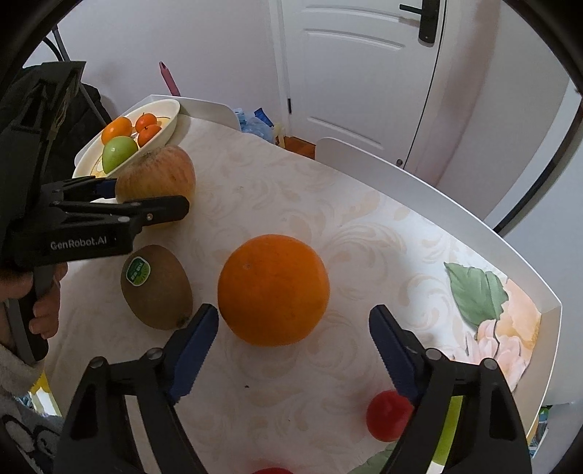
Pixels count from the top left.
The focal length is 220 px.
Comparing how far the spot at pixel (282, 226) and the spot at pixel (245, 335) are from the camera, the nearer is the spot at pixel (245, 335).
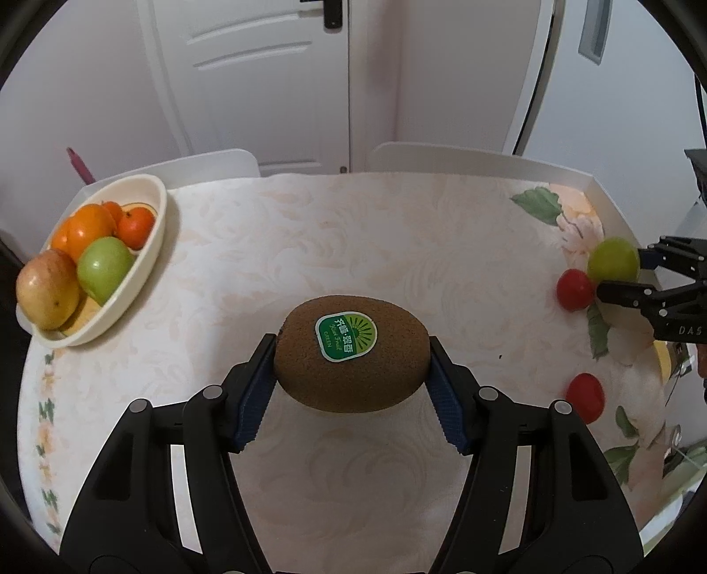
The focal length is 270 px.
Comparing how far the spot at pixel (410, 432) and the spot at pixel (188, 253) are from the camera, the nearer is the spot at pixel (410, 432).
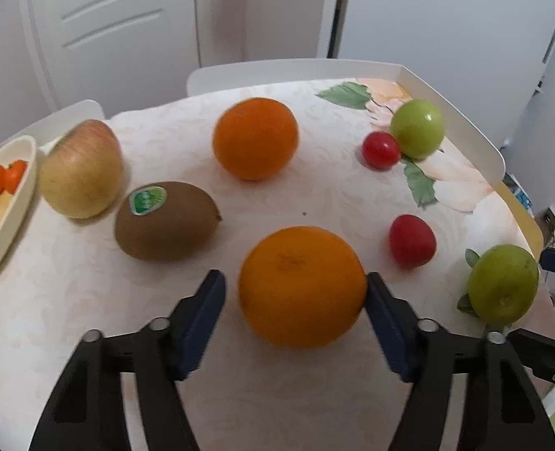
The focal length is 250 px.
Comparing how far the spot at pixel (445, 163) and the spot at pixel (123, 263) are from the camera, the nearer is the spot at pixel (123, 263).
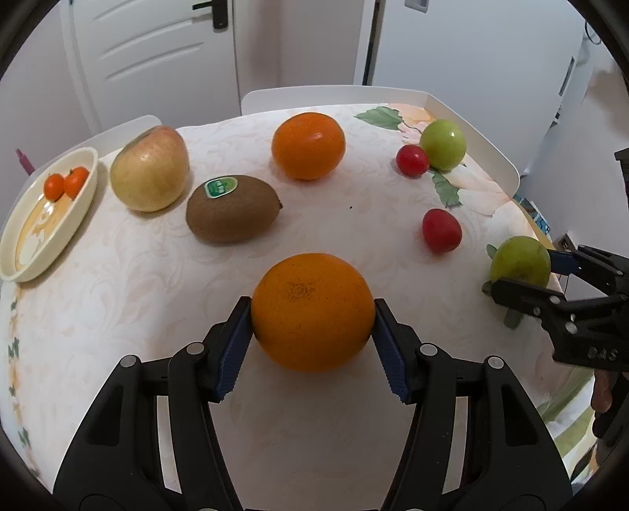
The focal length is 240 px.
Comparing how far the spot at pixel (514, 284) and the spot at pixel (372, 165) are from the camera, the nearer is the spot at pixel (514, 284).
